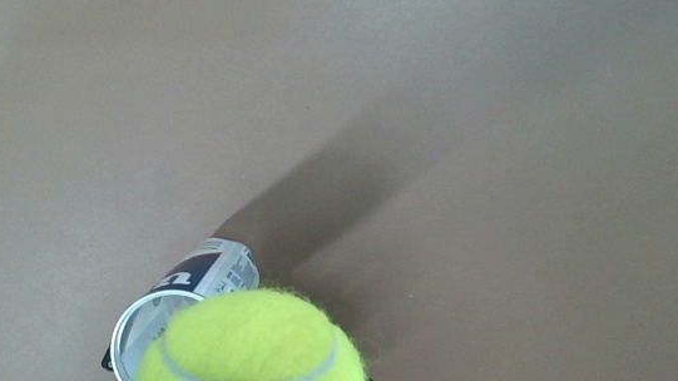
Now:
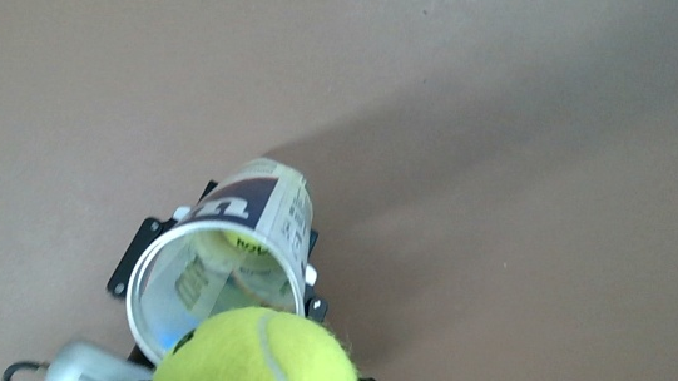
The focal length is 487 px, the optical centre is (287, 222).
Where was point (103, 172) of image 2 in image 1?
[78, 264]
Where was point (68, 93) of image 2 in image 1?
[40, 206]
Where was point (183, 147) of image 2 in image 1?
[137, 236]
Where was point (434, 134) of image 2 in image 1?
[334, 201]
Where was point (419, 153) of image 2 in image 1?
[324, 218]
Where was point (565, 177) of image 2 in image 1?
[447, 221]
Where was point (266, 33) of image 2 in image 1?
[186, 140]
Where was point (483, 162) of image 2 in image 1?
[377, 218]
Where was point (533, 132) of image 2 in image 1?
[413, 189]
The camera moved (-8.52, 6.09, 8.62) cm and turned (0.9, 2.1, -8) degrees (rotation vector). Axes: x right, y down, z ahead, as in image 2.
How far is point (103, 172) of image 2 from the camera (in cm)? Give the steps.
Match in image 1: (78, 264)
Lens distortion: small
With the camera's turn undone = (78, 264) rotated by (-0.9, -2.1, 8) degrees = (52, 241)
Disparity in y = 241 - 172 = 69 px
Pixels from centre = 241 - 222 = 19 px
Depth = (focal length * move down - pixels from centre * move ahead) / disparity = (487 * 6.09 - 19 * 8.62) / 69 = (2965.83 - 163.78) / 69 = 2802.05 / 69 = 40.6 cm
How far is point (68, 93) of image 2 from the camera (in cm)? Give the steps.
Match in image 1: (40, 206)
Lens distortion: small
With the camera's turn undone = (40, 206) rotated by (-0.9, -2.1, 8) degrees = (22, 177)
Disparity in y = 177 - 93 = 84 px
Pixels from centre = 177 - 222 = -45 px
Depth = (focal length * move down - pixels from centre * move ahead) / disparity = (487 * 6.09 - (-45) * 8.62) / 84 = (2965.83 - (-387.9)) / 84 = 3353.73 / 84 = 39.9 cm
